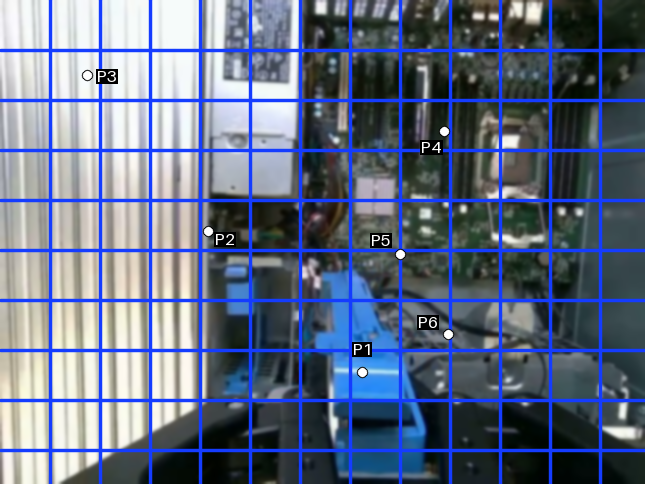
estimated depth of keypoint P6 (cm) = 45.9
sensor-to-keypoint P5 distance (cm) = 47.7
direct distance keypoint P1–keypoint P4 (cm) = 40.5
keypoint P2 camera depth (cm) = 32.0
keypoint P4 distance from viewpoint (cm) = 46.1
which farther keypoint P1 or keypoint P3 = keypoint P3
